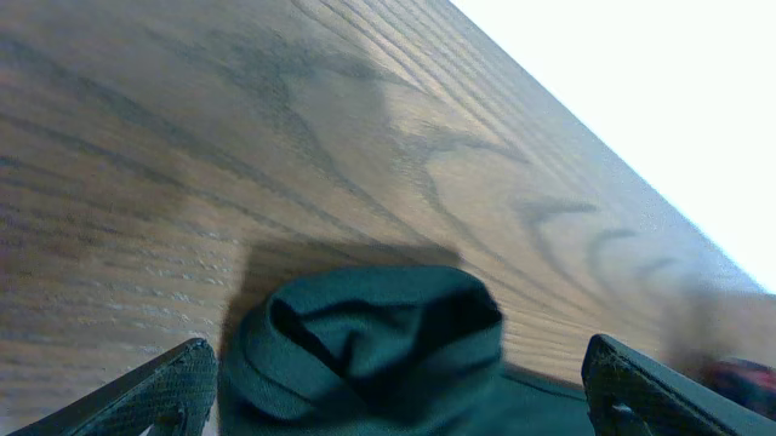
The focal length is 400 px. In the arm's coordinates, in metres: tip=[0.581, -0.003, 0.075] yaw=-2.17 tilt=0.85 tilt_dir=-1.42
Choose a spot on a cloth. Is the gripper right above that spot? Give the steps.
Cloth: pixel (361, 356)
Where the gripper would land: (274, 318)
Error right in the picture ≈ 0.041 m
Error up in the picture ≈ -0.021 m
Picture right, in the arm's axes = (cos(yaw), sin(yaw)) = (cos(-2.17), sin(-2.17)) = (-0.564, -0.826)
Picture up, in the arm's axes = (-sin(yaw), cos(yaw)) = (0.826, -0.564)
Move = error right × picture right + error up × picture up = 0.041 × (-0.564, -0.826) + (-0.021) × (0.826, -0.564) = (-0.040, -0.022) m
Target = tip + move = (0.581, -0.003) + (-0.040, -0.022) = (0.541, -0.025) m
Distance to move = √((-0.040)² + (-0.022)²) = 0.046 m
Lined up (within 0.02 m)? 0.046 ≥ 0.02, so no
